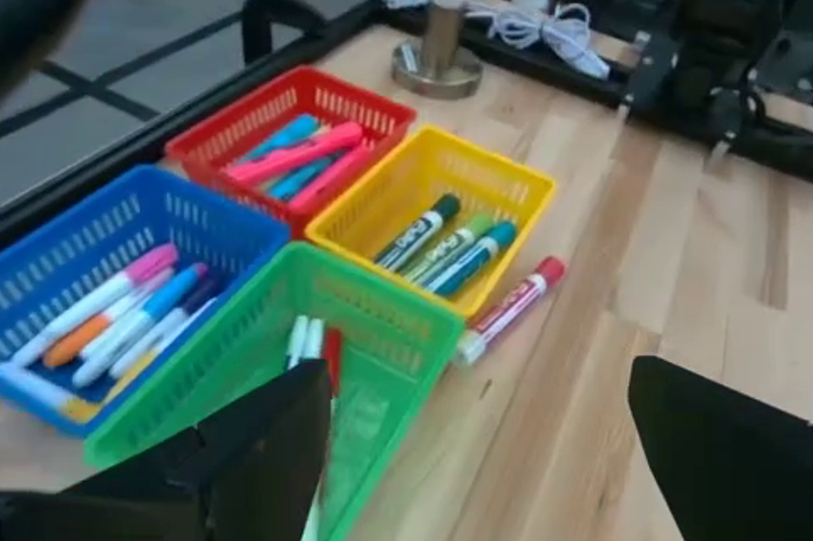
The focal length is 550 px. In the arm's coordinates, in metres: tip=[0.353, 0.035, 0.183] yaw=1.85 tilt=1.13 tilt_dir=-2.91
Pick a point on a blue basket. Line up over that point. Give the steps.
Blue basket: pixel (81, 285)
Where the gripper would land: below the picture
Offset right in the picture ≈ -0.208 m
Offset up in the picture ≈ 0.167 m
Picture right, in the arm's axes = (cos(yaw), sin(yaw)) = (cos(1.85), sin(1.85)) = (-0.276, 0.961)
Picture up, in the arm's axes = (-sin(yaw), cos(yaw)) = (-0.961, -0.276)
Move = offset right × picture right + offset up × picture up = -0.208 × (-0.276, 0.961) + 0.167 × (-0.961, -0.276) = (-0.103, -0.246) m
Target = tip + move = (0.353, 0.035) + (-0.103, -0.246) = (0.250, -0.211) m
Distance to move = √((-0.103)² + (-0.246)²) = 0.267 m
Lined up before the move (within 0.02 m)? 0.267 ≥ 0.02, so no
